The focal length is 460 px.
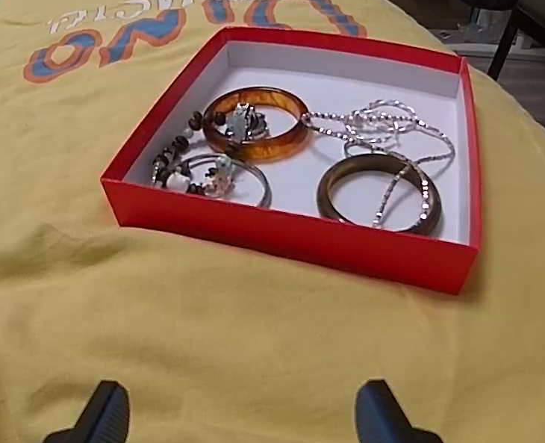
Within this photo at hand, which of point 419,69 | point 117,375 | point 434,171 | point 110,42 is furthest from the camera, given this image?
point 110,42

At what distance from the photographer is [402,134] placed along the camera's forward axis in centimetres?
32.0

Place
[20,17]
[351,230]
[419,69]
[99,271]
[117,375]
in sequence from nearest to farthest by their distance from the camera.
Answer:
[117,375] < [351,230] < [99,271] < [419,69] < [20,17]

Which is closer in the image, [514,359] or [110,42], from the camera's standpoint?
[514,359]

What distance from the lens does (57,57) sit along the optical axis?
17.20 inches

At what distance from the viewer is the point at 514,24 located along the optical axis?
917mm

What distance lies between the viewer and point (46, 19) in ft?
1.85

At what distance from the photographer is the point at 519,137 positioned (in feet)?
1.07

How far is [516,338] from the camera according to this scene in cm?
19.8

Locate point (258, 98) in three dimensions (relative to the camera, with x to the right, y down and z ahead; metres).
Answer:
(-0.010, -0.095, 0.345)

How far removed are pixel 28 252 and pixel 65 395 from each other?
10.7 cm

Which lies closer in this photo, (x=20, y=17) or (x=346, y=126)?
(x=346, y=126)

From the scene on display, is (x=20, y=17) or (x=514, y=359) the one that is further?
(x=20, y=17)

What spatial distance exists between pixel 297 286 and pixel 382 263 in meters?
0.04

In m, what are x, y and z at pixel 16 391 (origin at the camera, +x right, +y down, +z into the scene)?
(-0.114, 0.074, 0.171)

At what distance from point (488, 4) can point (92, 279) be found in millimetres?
1751

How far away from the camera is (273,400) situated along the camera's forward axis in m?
0.18

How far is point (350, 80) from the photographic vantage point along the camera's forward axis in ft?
1.21

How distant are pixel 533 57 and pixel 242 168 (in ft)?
6.06

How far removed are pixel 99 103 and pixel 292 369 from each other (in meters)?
0.28

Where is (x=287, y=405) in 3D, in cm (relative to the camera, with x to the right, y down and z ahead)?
(0.7, 7.7, 18.2)

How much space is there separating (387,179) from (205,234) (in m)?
0.12

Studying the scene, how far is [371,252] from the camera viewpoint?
8.56 inches
